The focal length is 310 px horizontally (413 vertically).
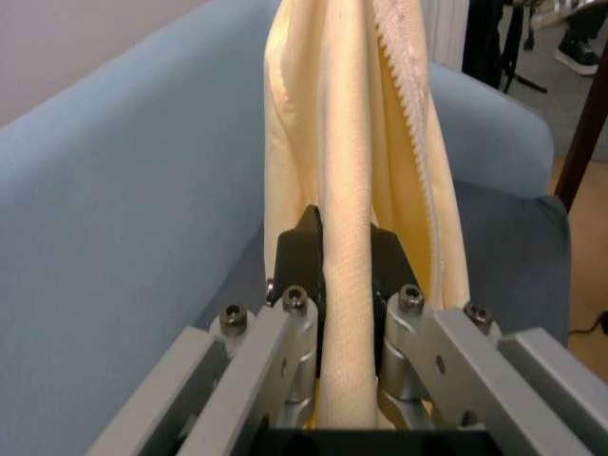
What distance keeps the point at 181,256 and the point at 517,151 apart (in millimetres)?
672

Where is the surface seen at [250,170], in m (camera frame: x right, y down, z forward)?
(-0.113, -0.098, 0.691)

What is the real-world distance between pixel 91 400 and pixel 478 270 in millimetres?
650

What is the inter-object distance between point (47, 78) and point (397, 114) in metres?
0.592

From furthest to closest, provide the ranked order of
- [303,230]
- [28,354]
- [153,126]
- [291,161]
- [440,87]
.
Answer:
[440,87] > [153,126] > [28,354] > [291,161] > [303,230]

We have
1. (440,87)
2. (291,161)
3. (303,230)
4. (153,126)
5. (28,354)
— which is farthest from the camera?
(440,87)

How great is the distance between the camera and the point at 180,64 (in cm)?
53.5

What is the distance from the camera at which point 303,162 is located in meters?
0.161

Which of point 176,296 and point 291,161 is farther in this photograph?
point 176,296

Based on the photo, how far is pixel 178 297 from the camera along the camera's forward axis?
21.81 inches

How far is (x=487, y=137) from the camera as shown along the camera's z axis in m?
0.628

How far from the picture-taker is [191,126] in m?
0.547

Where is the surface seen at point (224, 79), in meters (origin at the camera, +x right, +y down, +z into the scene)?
(-0.149, -0.220, 0.603)

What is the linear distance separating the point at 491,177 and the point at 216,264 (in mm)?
601

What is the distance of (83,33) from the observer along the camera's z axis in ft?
1.728

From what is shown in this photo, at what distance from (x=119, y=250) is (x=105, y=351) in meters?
0.114

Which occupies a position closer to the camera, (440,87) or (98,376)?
(98,376)

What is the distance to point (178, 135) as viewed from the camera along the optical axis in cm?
52.6

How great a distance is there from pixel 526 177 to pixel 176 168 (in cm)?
69.2

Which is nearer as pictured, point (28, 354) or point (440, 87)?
point (28, 354)

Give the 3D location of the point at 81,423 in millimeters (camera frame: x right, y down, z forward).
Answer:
(-311, 206, 433)

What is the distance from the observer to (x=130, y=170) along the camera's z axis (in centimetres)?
46.0

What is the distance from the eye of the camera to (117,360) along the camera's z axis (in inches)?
18.45
